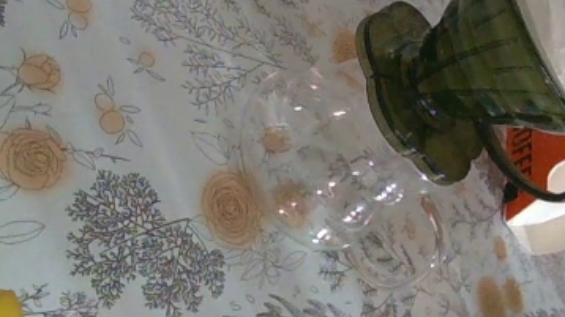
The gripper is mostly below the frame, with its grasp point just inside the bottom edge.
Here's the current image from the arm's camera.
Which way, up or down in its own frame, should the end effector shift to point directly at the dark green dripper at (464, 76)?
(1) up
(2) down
2
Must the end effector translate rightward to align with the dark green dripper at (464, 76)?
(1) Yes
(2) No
1
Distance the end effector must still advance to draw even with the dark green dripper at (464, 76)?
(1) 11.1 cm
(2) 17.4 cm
2
